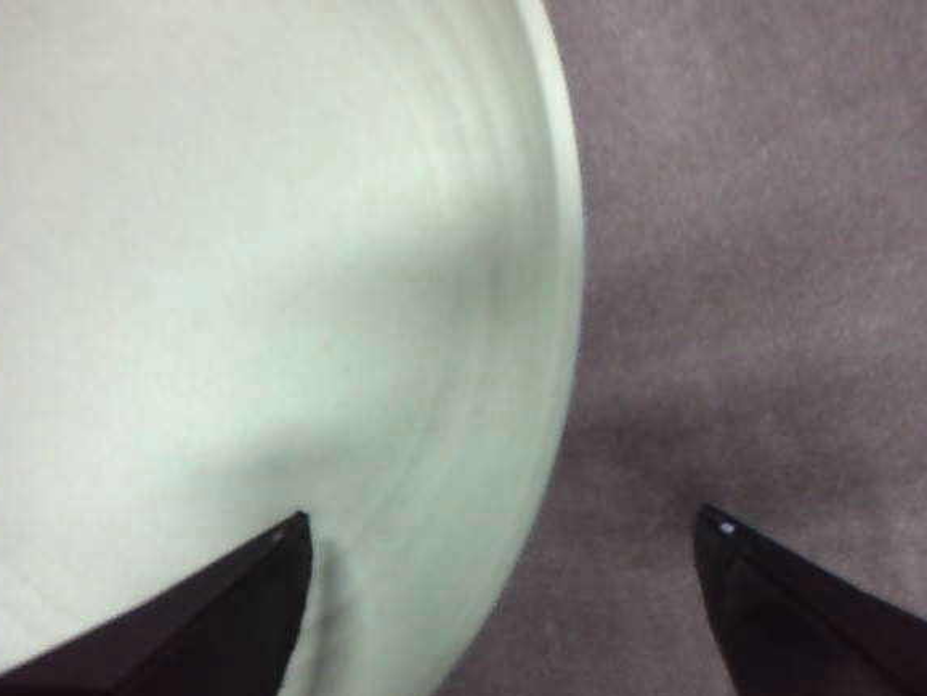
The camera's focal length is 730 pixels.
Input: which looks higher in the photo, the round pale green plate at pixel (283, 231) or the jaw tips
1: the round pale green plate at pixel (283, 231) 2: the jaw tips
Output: 1
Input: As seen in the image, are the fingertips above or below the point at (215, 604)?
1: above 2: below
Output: 1
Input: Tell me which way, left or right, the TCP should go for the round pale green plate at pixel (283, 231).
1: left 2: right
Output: 1
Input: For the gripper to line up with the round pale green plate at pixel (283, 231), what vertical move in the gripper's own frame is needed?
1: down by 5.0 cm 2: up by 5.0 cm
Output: 2
